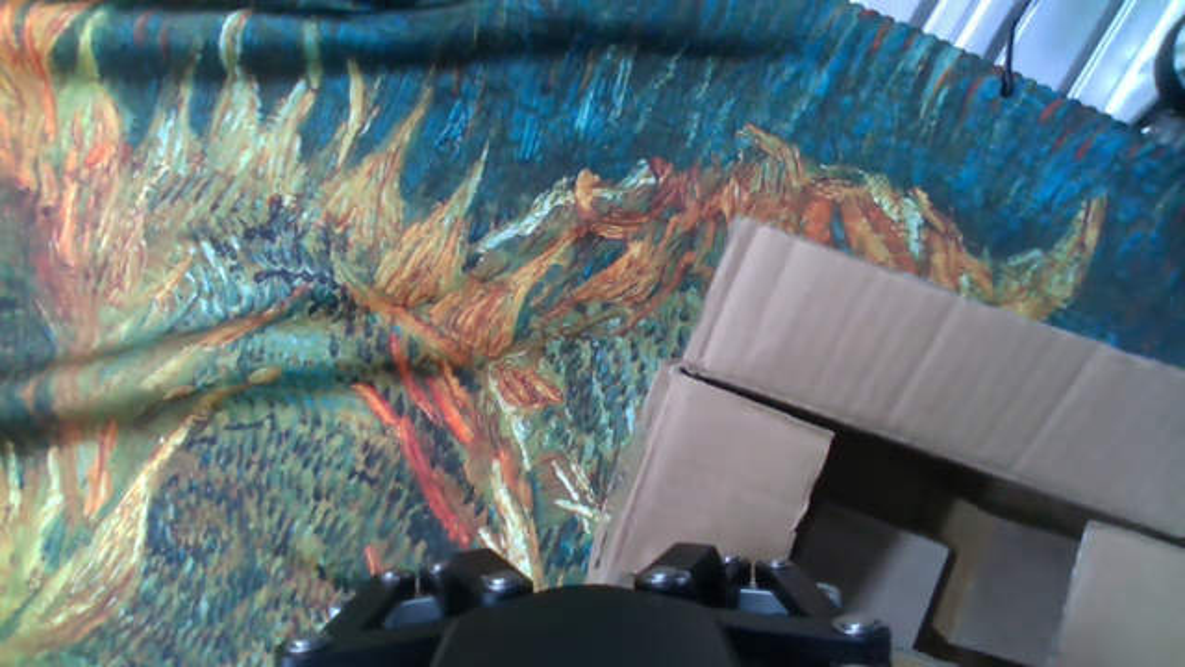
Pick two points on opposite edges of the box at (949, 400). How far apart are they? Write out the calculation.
Actual span ≈ 5.2 cm
Edges: (932, 453), (982, 304)
Apparent span = √((982 - 932)² + (453 - 304)²) = 157 px
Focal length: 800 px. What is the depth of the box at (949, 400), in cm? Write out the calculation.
Distance from the camera = focal length · actual span / apparent span = 800 · 5.2 / 157 = 26.5 cm
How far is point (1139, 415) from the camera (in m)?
0.246
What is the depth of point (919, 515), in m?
0.364
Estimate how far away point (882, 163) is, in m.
0.407
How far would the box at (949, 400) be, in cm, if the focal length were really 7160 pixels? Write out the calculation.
Distance from the camera = focal length · actual span / apparent span = 7160 · 5.2 / 157 = 237.1 cm
